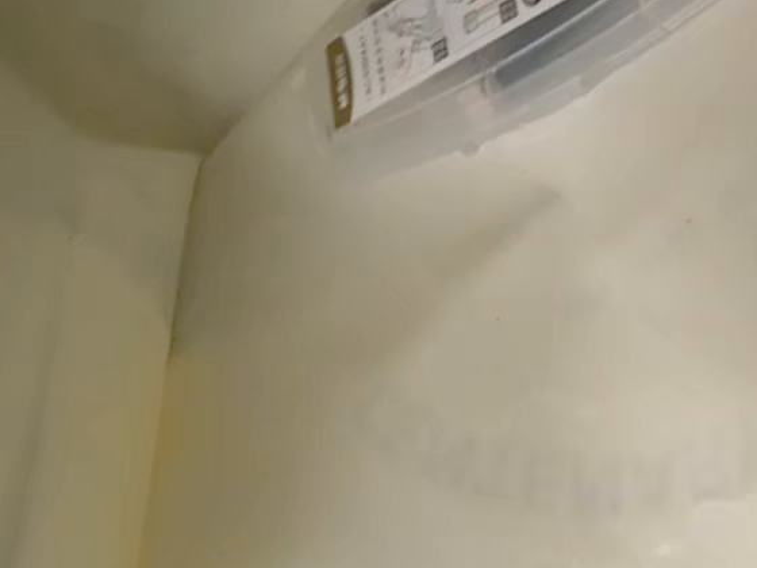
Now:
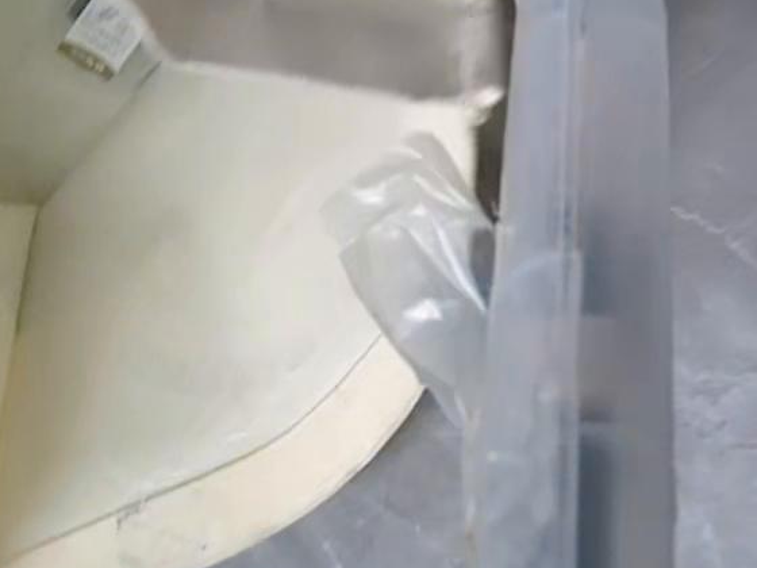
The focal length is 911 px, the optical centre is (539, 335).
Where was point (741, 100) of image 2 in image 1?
out of view
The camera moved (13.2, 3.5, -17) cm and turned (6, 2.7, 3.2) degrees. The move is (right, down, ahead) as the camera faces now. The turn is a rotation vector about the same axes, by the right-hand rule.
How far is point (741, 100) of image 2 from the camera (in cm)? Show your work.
Match in image 1: out of view, so can't triangulate
Depth: about 26.9 cm
